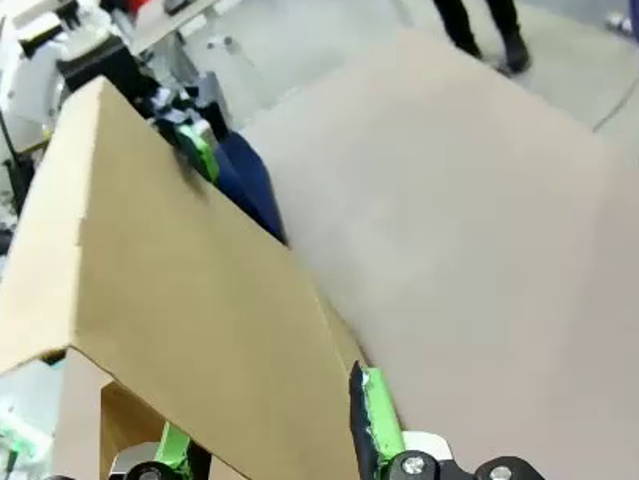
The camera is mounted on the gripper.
**Question:** Less than 50 cm from the camera: is that where the spot at pixel (8, 68) is?
**Answer:** Yes.

**Question:** Not the pixel distance, the real one: how far is the spot at pixel (463, 183) from the spot at pixel (8, 68) (centimeters)? Digits only.
**Answer:** 39.4

**Question:** Please report the distance between the lens and the spot at pixel (166, 95). Give it in centimeters. Digits only.
**Answer:** 37.5

**Question:** Distance of the spot at pixel (614, 24) from the lens (centimeters)? Digits only.
**Answer:** 198.0

**Question:** From the camera's point of view, is the spot at pixel (608, 357) or the spot at pixel (625, 93) farther away?
**Answer:** spot at pixel (625, 93)

**Question:** I need the actual distance from the spot at pixel (625, 93) to the spot at pixel (166, 95), not the on-screen one. Give it in centimeters. Digits only.
**Answer:** 181.2

**Question:** So how far away from us is the spot at pixel (463, 183) in this picture (centimeters)? Digits only.
**Answer:** 50.8

